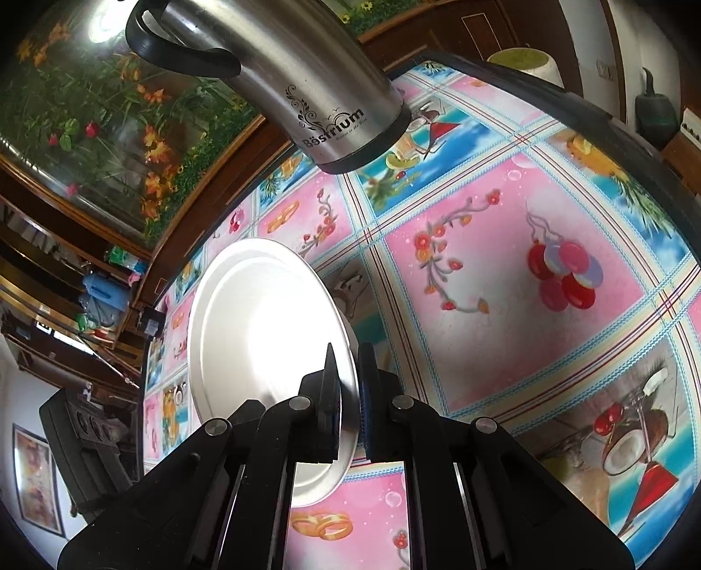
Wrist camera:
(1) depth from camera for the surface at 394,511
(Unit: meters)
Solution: 0.11
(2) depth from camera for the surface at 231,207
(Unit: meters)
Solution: 0.43
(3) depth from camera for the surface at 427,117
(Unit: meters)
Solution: 0.22
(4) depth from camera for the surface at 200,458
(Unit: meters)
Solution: 0.05
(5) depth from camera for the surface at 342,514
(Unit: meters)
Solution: 0.12
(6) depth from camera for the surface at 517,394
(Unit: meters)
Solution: 0.10
